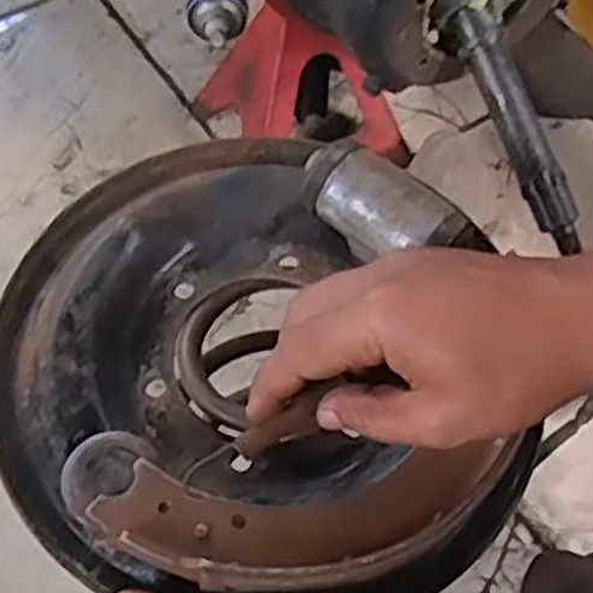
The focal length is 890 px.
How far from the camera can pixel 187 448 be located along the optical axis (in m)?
0.422

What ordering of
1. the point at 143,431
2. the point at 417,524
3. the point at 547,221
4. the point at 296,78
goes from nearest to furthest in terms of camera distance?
the point at 417,524, the point at 143,431, the point at 547,221, the point at 296,78

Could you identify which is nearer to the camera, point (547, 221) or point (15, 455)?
point (15, 455)

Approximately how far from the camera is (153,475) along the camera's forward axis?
1.255 feet

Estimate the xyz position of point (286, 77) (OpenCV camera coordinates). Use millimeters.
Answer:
(-9, -189, 803)

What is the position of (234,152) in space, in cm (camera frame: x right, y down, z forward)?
(-3.6, -8.2, 52.3)

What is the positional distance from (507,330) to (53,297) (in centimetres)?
23.6

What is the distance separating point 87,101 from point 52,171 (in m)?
0.098

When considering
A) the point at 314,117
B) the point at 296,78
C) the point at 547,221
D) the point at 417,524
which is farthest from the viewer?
the point at 314,117

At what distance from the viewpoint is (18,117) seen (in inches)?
36.53

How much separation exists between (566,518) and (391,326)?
469 millimetres

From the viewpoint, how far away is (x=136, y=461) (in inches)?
15.21

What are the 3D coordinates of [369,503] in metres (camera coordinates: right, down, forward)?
(0.032, 0.092, 0.392)

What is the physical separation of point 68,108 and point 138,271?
1.752 ft

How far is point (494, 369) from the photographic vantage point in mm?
312

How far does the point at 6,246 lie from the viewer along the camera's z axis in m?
0.846

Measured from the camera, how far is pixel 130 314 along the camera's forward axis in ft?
1.481

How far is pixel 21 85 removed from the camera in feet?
3.131

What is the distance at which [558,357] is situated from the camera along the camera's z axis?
310 mm

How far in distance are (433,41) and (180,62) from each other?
0.432m

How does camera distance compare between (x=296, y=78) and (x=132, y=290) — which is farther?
(x=296, y=78)

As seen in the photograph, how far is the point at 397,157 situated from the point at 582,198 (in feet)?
0.605

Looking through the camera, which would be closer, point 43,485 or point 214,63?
point 43,485
